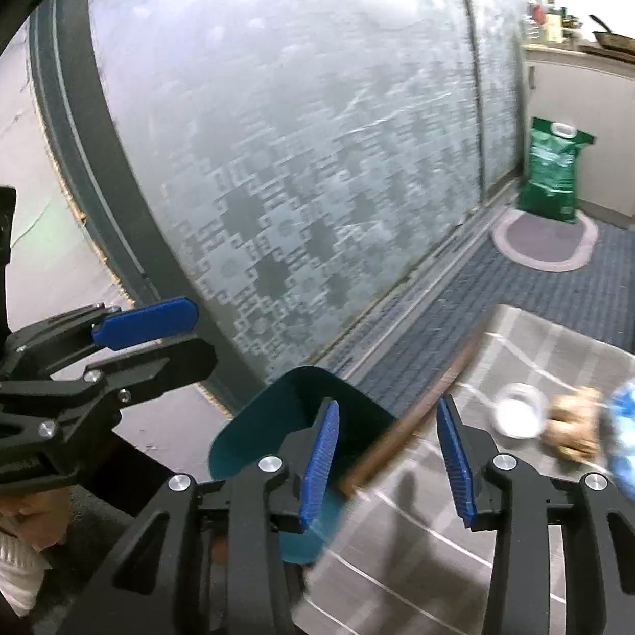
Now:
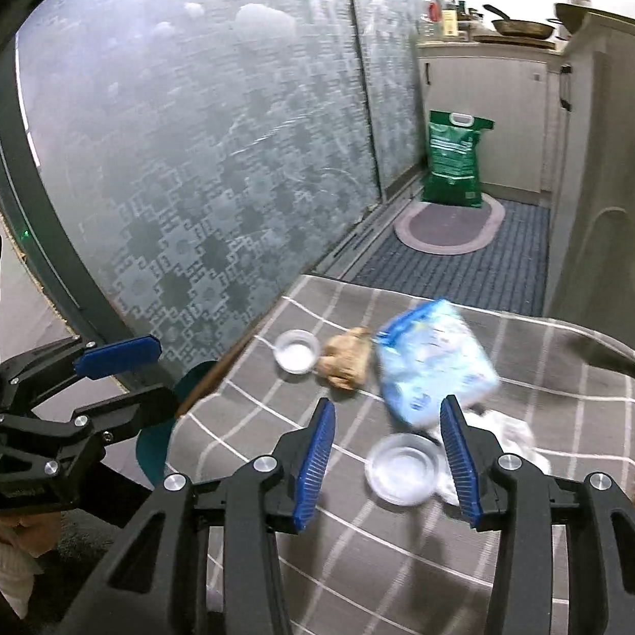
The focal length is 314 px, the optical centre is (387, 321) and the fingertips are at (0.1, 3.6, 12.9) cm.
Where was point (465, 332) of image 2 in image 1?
out of view
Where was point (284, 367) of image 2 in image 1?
[505, 431]
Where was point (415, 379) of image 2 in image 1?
out of view
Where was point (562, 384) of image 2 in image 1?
out of view
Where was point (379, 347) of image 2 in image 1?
[612, 414]
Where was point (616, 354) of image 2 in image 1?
out of view
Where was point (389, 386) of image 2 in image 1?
[620, 460]
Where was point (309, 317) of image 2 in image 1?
[523, 365]
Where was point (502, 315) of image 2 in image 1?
out of view
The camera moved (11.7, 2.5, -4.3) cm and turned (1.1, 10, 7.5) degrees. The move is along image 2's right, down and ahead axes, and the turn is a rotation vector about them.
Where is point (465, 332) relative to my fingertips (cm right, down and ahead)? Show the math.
In image 1: out of view, so can't triangulate
Depth ~ 18.2 cm
Right of the camera = (x - centre x) * depth / focal length = (465 - 387) * 18.2 / 314 = 4.5 cm
Down from the camera = (y - centre y) * depth / focal length = (332 - 321) * 18.2 / 314 = 0.6 cm
From the fingertips = (right, down, depth) - fingertips = (4.5, 0.6, 18.2) - (0.1, 3.6, 12.9) = (4.4, -3.0, 5.3) cm
Between the fingers? no
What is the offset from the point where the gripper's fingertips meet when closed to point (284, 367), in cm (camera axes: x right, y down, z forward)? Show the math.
In image 1: (505, 431)
Lens distortion: too large to triangulate
Depth ~ 21.2 cm
Right of the camera ~ -7.3 cm
Down from the camera ~ 3.2 cm
From the fingertips = (right, down, depth) - fingertips = (-7.3, 3.2, 21.2) - (0.1, 3.6, 12.9) = (-7.4, -0.4, 8.3) cm
Between the fingers? no
